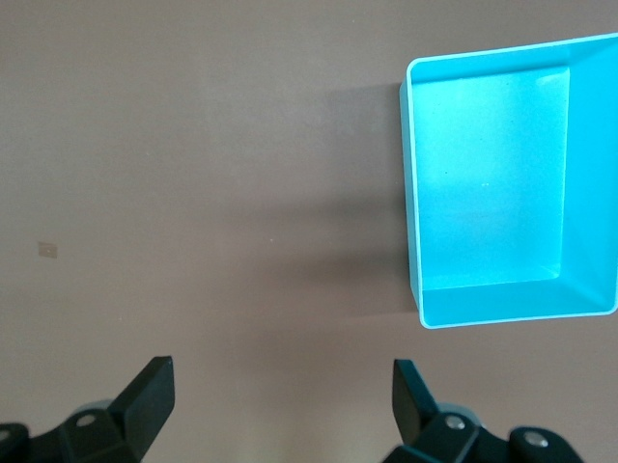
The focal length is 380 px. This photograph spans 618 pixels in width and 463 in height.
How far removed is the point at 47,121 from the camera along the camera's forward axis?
523 millimetres

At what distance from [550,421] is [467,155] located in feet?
1.46

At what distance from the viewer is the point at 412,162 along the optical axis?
0.43m

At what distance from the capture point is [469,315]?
0.49 metres

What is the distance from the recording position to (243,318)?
57.4cm

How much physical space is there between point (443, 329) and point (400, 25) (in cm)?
43.5

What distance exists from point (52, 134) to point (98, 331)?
30.4 centimetres

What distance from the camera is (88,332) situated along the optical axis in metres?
0.59

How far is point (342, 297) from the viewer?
1.846 feet

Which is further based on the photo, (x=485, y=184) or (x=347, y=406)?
(x=347, y=406)

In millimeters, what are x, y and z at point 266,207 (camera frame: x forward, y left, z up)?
(539, 65, 36)

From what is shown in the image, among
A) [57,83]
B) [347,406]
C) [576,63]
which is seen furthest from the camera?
[347,406]

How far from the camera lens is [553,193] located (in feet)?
1.74

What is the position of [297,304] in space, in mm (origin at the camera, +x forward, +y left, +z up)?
(567, 20, -108)

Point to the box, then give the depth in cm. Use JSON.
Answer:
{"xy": [483, 174], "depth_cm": 52.6}

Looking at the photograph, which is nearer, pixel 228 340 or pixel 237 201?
pixel 237 201

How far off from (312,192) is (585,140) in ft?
1.20

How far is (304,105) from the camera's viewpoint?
0.51 meters
